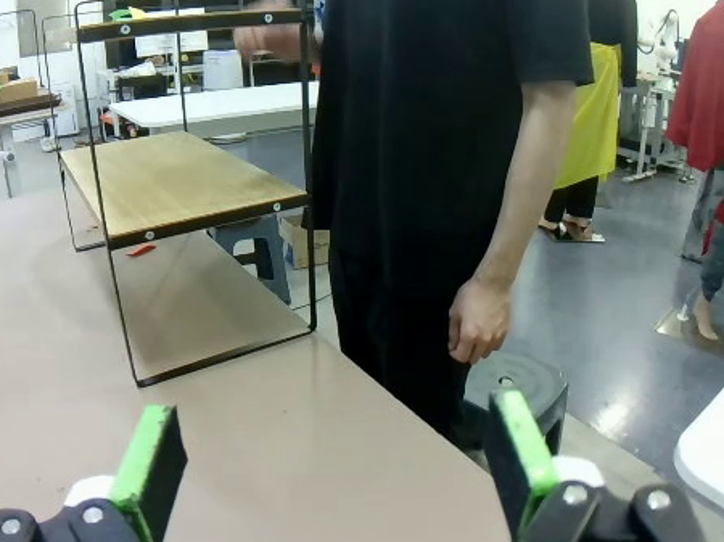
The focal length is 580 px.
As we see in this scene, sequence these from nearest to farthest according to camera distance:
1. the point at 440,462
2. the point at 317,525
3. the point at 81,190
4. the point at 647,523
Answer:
the point at 647,523
the point at 317,525
the point at 440,462
the point at 81,190

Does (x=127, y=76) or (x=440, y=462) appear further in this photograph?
(x=127, y=76)

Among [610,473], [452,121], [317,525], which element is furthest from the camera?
[610,473]

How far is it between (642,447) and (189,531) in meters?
1.597

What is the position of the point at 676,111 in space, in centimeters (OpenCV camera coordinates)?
(124.0, -60.1, 197.2)

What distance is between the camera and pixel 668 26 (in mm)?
4066

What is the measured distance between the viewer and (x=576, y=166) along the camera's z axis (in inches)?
107.14

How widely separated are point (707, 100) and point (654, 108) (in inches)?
104.04

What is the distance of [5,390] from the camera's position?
514mm

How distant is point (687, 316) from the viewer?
7.205 ft

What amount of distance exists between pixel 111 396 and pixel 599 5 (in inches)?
110.90

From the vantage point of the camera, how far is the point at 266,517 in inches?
15.92

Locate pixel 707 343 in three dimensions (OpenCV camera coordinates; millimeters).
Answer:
(1419, 305, 2071)

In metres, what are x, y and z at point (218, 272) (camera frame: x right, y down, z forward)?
(-0.198, 0.003, 0.780)

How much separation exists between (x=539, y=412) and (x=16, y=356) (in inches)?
40.48

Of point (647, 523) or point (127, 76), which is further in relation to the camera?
point (127, 76)

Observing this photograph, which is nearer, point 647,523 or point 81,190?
point 647,523

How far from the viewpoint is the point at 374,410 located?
523mm

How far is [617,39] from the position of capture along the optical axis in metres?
2.560

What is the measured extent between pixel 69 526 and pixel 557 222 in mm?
3341

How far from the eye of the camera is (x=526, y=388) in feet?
4.177

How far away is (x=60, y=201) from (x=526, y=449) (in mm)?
1147

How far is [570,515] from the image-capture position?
9.1 centimetres
